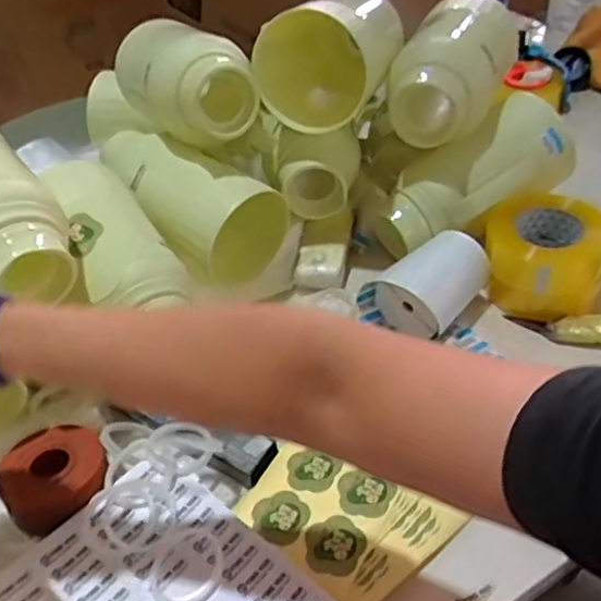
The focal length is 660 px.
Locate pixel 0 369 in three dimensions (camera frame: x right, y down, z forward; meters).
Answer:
(-0.203, 0.047, 0.448)

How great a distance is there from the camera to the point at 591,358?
0.729 metres

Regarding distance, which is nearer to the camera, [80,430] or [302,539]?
[302,539]

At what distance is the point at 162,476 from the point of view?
619mm

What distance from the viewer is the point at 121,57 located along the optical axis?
87.4cm

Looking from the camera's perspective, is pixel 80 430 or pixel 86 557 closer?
pixel 86 557

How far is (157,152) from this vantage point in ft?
2.597

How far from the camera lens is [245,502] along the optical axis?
0.627m

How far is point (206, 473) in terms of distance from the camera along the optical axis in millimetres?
658

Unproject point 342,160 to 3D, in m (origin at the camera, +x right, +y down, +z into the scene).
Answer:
(0.052, -0.174, 0.819)

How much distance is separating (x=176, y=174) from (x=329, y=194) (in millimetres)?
187

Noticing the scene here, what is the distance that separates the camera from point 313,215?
838 mm

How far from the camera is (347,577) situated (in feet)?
1.815

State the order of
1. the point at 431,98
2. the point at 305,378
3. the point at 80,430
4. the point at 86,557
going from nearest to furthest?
the point at 305,378 < the point at 86,557 < the point at 80,430 < the point at 431,98

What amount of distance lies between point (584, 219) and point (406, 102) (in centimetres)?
24.5

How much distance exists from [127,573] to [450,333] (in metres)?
0.414

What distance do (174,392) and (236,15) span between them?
1348mm

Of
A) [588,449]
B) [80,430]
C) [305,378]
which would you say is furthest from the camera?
[80,430]

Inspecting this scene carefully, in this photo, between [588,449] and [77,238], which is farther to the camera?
[77,238]

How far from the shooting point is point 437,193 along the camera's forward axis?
0.787m

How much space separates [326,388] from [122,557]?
292mm

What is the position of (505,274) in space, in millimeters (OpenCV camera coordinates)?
(234, -29, 748)

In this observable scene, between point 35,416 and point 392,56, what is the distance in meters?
0.585
